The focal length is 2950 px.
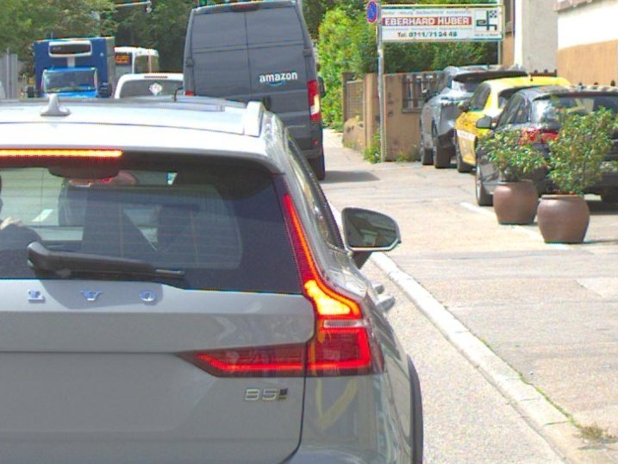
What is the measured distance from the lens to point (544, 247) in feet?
89.0

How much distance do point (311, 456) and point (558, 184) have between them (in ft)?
81.1

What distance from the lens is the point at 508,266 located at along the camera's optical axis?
2492cm

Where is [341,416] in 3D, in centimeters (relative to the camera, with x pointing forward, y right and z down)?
(669, 7, 41)

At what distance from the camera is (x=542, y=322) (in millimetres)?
19133

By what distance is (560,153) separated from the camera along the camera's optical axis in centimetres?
3112

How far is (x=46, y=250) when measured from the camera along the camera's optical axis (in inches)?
340

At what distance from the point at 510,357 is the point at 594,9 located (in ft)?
112

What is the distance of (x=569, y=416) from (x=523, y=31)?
44742 millimetres

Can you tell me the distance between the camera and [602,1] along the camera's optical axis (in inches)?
1920

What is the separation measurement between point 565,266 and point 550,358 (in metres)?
8.21

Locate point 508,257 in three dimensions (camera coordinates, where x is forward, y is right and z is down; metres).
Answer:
(26.05, 1.76, 0.22)

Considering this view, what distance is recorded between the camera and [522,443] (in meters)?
12.9

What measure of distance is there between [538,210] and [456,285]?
27.8 feet

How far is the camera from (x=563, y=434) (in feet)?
43.0

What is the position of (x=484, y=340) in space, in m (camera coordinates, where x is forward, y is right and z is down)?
(17.97, 1.07, 0.65)

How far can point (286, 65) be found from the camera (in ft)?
144
